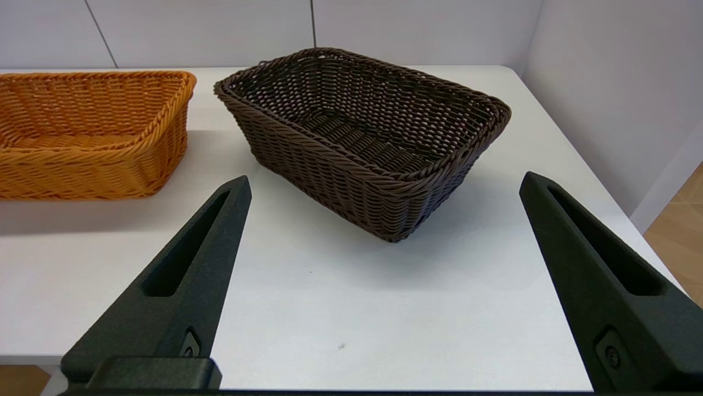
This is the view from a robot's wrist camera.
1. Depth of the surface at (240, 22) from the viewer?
~702 mm
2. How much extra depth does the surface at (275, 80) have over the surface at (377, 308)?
~172 mm
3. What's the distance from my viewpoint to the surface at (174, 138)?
~474 mm
